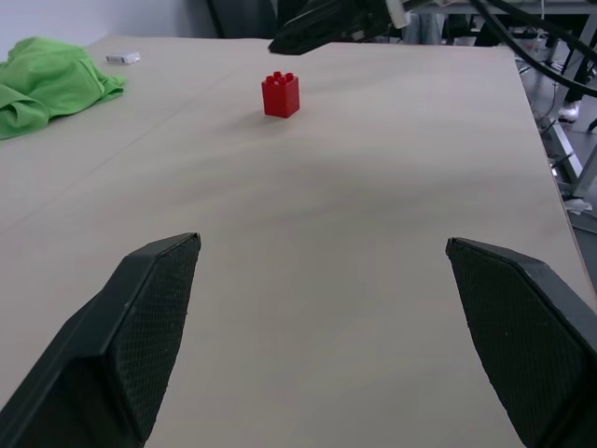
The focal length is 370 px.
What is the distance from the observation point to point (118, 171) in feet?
1.221

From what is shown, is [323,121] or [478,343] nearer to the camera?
[478,343]

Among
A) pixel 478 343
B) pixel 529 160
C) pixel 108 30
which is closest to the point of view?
pixel 478 343

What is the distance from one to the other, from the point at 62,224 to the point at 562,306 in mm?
348

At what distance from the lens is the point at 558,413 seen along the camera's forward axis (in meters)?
0.061

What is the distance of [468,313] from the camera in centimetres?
9.1

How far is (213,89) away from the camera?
0.544 metres

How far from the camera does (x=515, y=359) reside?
71mm

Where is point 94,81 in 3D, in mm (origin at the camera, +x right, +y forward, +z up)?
(-275, 491, 194)

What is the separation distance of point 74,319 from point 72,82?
21.28 inches

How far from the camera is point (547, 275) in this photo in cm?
7.1

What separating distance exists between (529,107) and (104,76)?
548 millimetres

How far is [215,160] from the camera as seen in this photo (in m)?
0.369

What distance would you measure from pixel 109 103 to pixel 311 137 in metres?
0.349

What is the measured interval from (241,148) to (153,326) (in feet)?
1.080

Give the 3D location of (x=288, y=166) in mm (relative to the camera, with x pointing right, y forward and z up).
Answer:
(-9, 344, 55)

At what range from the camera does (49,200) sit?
0.341 meters

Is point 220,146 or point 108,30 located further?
point 108,30

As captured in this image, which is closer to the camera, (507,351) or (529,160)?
(507,351)

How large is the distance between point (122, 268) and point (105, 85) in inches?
20.94

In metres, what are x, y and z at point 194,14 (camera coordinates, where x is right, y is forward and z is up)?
(-0.271, 0.949, 0.551)

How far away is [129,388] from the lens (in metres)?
0.061

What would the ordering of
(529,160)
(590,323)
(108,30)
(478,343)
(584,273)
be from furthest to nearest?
(108,30) > (529,160) > (584,273) > (478,343) > (590,323)
